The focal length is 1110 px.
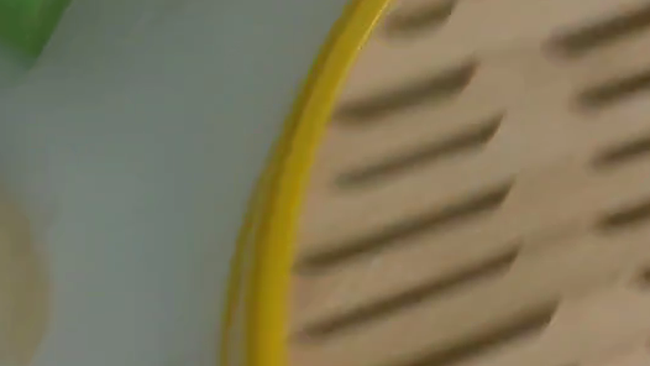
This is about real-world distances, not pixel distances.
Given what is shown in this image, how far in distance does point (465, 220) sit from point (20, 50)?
115 mm

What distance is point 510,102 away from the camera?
0.862 ft

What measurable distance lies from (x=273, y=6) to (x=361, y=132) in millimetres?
59

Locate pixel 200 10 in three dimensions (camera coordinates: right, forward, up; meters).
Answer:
(-0.032, 0.286, 0.044)

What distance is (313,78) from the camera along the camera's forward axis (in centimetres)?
21.8

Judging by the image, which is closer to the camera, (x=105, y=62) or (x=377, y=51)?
(x=377, y=51)

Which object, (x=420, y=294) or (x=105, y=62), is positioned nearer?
(x=420, y=294)

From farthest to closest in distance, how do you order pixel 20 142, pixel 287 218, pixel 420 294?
1. pixel 20 142
2. pixel 420 294
3. pixel 287 218

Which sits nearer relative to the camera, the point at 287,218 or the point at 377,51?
the point at 287,218

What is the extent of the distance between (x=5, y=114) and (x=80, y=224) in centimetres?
3.3

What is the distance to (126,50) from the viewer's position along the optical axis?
0.280 meters

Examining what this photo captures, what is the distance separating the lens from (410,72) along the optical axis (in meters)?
0.257

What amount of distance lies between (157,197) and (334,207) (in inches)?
2.05

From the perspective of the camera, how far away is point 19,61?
10.79 inches

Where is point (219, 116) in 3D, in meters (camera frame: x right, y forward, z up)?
(-0.026, 0.280, 0.017)

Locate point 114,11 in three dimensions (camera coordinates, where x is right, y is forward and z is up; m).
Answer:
(-0.053, 0.282, 0.043)

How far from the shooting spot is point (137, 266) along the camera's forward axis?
10.51 inches

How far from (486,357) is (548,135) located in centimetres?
5.6

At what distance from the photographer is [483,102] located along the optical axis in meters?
0.261

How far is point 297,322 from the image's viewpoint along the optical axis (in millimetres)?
233

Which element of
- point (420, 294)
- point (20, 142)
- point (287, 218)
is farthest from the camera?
point (20, 142)

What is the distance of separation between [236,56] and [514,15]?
70 mm

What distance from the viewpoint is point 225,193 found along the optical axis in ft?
0.903
